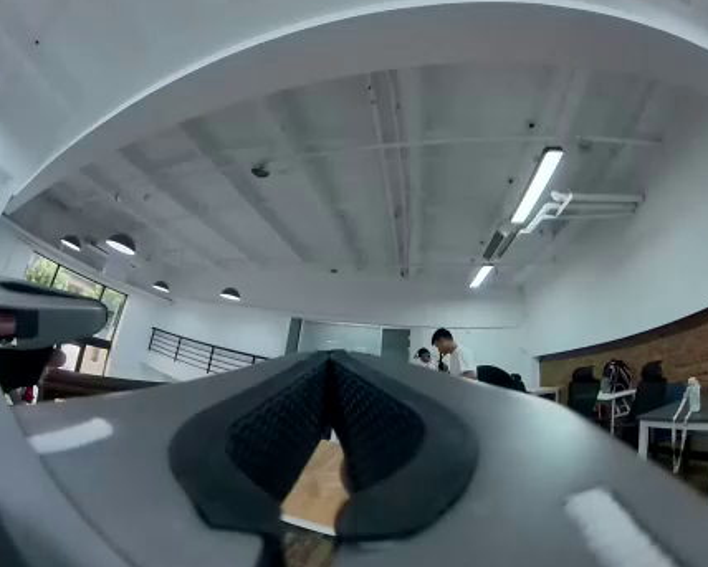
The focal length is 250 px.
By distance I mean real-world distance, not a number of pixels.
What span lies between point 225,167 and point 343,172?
1.57 metres

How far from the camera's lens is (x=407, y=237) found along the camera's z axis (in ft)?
12.95

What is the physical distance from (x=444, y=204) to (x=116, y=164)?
16.997ft

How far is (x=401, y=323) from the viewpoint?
5636 millimetres

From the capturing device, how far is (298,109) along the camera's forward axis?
6.664 feet

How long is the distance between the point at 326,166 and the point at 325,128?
23.38 inches

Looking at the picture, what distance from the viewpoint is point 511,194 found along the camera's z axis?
2806mm

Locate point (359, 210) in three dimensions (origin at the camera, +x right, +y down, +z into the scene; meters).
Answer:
(0.099, -1.116, 3.713)

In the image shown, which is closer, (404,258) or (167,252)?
(404,258)

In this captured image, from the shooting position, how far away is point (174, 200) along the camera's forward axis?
342.9 cm

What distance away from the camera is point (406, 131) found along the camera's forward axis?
80.39 inches

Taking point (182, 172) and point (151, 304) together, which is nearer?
point (182, 172)

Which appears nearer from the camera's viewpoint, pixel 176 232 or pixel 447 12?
pixel 447 12

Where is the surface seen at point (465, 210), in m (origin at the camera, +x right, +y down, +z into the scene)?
(1.613, -0.985, 3.298)

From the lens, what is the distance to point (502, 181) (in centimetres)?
261.7

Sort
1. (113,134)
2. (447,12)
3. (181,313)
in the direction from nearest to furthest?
1. (447,12)
2. (113,134)
3. (181,313)

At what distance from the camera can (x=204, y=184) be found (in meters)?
3.29

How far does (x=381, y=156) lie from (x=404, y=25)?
2.02m

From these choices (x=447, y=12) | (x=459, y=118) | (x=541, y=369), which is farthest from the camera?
(x=541, y=369)

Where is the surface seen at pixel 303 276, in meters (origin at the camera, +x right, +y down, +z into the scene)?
(-1.292, -0.149, 6.328)

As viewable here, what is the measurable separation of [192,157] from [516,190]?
437.9 cm

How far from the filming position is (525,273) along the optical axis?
185.66 inches

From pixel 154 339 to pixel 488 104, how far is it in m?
9.17
